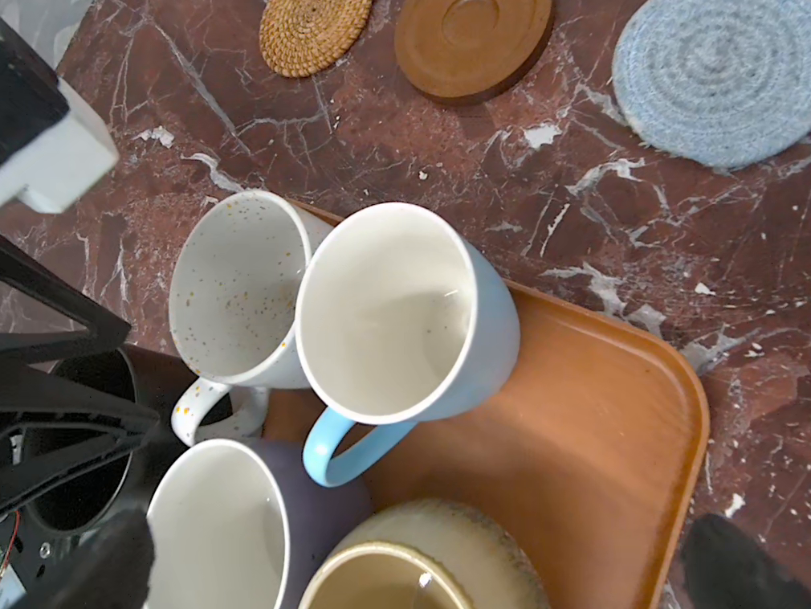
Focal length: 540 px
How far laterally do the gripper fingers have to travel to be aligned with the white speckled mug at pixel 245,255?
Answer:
92 mm left
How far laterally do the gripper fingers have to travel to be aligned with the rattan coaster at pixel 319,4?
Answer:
66 mm left
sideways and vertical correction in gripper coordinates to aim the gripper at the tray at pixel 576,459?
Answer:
85 mm right; 128 mm down
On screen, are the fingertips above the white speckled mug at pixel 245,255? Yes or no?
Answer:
no
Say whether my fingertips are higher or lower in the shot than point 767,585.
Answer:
higher
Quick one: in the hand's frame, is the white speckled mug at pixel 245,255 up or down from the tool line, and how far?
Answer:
68 mm down
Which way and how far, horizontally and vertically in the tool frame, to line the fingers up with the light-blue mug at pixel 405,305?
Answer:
1 mm right; 63 mm down
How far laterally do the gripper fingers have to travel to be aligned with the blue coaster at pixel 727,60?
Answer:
170 mm right
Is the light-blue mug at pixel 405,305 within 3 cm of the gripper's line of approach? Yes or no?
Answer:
no
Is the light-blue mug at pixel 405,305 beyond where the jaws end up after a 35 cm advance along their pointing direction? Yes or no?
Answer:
no
